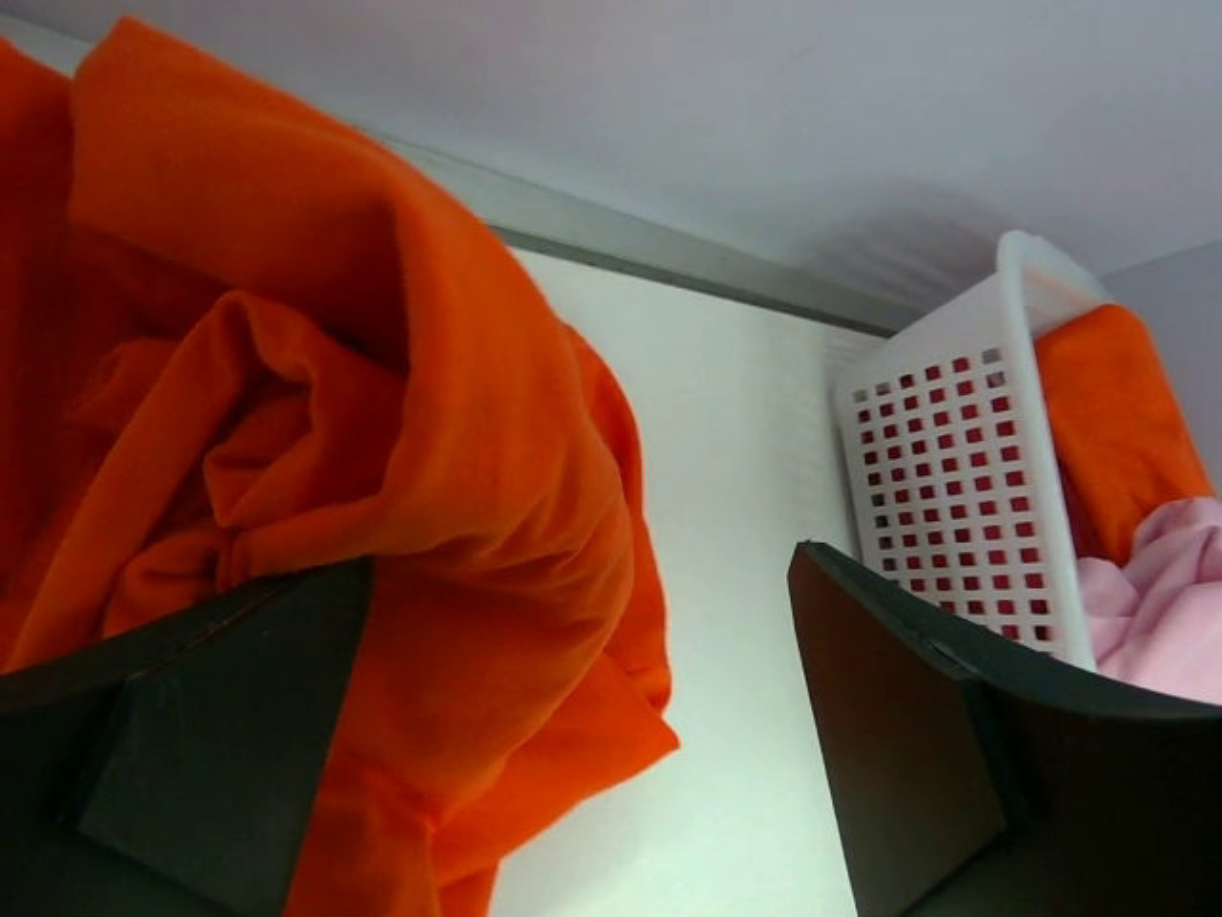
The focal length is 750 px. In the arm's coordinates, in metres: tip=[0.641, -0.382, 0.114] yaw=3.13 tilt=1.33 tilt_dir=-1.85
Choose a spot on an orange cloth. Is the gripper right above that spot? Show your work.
Orange cloth: pixel (1127, 449)
Where the gripper would land: (575, 555)
Error right in the image ~ 0.358 m
Error up in the image ~ 0.109 m
Image right, in the arm's axes = (cos(yaw), sin(yaw)) = (cos(3.13), sin(3.13)) = (-1.000, 0.012)
Image up, in the arm's axes = (-sin(yaw), cos(yaw)) = (-0.012, -1.000)
Move = error right * image right + error up * image up = 0.358 * (-1.000, 0.012) + 0.109 * (-0.012, -1.000) = (-0.359, -0.105) m
Goal = tip + move = (0.641, -0.382) + (-0.359, -0.105) = (0.282, -0.487) m
Distance to move = sqrt((-0.359)**2 + (-0.105)**2) = 0.374 m
Lined up (within 0.02 m)? 0.374 >= 0.02, so no
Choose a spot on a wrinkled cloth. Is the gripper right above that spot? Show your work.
Wrinkled cloth: pixel (1152, 606)
Where the gripper would land: (575, 555)
Error right in the image ~ 0.296 m
Error up in the image ~ 0.017 m (as if seen from straight overhead; perspective puts the point's pixel below the landing spot)
Image right, in the arm's axes = (cos(yaw), sin(yaw)) = (cos(3.13), sin(3.13)) = (-1.000, 0.012)
Image up, in the arm's axes = (-sin(yaw), cos(yaw)) = (-0.012, -1.000)
Move = error right * image right + error up * image up = 0.296 * (-1.000, 0.012) + 0.017 * (-0.012, -1.000) = (-0.296, -0.013) m
Goal = tip + move = (0.641, -0.382) + (-0.296, -0.013) = (0.345, -0.395) m
Distance to move = sqrt((-0.296)**2 + (-0.013)**2) = 0.296 m
Lined up (within 0.02 m)? 0.296 >= 0.02, so no
